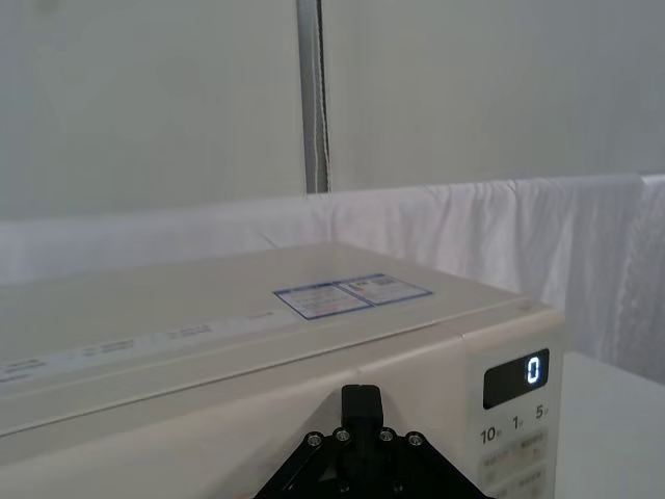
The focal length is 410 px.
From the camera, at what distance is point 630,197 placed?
35.07 inches

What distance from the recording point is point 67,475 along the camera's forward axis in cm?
13.1

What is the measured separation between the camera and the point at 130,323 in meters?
0.243

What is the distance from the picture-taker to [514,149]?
965 mm

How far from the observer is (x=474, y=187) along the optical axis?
0.681 meters

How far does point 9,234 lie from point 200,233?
0.182 m

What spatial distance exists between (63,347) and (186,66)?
580 mm

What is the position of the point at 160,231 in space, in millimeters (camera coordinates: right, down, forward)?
(-193, -21, 454)

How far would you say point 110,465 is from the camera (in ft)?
0.447

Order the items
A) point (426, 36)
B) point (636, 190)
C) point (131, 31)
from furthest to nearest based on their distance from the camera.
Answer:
point (636, 190), point (426, 36), point (131, 31)

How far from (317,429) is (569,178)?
2.678 feet

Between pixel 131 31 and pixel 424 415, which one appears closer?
pixel 424 415

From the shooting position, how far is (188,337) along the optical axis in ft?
0.719

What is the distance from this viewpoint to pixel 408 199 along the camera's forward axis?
61.3 cm

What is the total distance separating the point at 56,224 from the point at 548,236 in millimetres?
782

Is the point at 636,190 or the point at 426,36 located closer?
the point at 426,36

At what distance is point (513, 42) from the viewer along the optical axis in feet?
2.977

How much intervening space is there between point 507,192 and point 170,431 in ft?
2.269

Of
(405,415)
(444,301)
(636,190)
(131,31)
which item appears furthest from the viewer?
(636,190)

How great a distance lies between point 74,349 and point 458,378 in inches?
7.74

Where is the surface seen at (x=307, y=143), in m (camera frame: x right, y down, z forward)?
(-0.053, -0.200, 0.775)

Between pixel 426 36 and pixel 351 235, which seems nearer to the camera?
pixel 351 235

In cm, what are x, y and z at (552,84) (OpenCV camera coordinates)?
(51.7, -39.5, 97.3)
